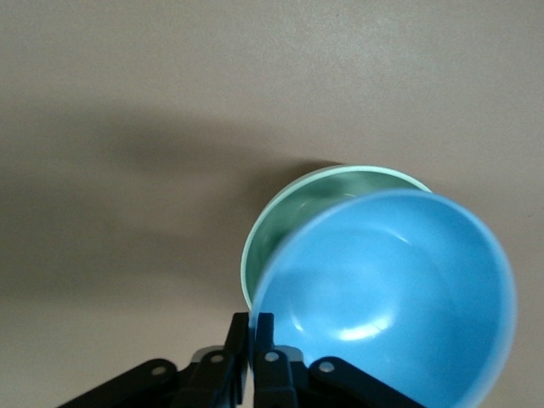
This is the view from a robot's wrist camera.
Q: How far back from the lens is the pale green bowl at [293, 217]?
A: I'd estimate 22.7 cm.
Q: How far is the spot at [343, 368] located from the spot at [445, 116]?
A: Around 18.8 cm, point to point.
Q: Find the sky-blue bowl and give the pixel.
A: [382, 306]
